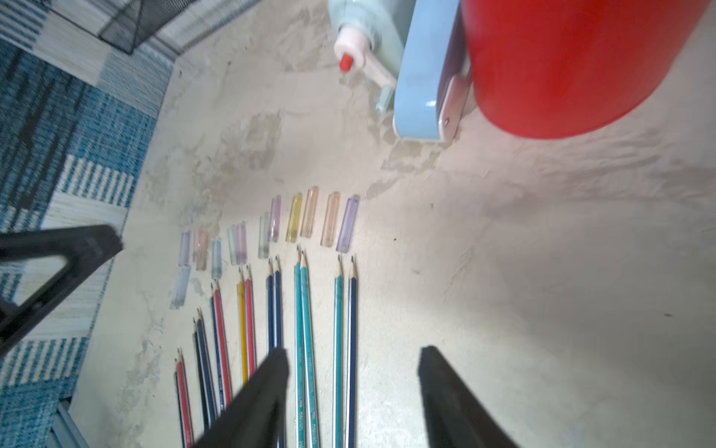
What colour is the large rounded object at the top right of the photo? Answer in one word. Red
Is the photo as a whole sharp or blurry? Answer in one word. Blurry
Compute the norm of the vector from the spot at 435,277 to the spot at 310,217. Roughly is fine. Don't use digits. Fourteen centimetres
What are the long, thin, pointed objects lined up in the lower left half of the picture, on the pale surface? They are pencils.
